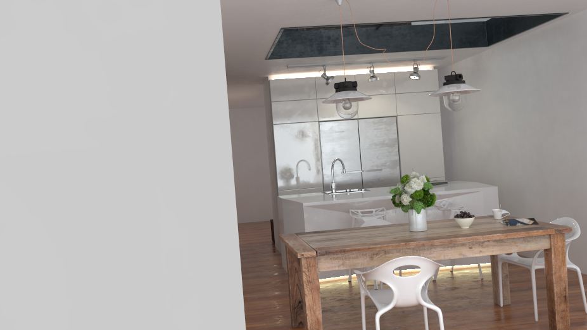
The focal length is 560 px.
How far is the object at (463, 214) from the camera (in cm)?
417.2
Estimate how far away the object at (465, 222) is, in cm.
417.3
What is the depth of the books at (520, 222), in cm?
420.9
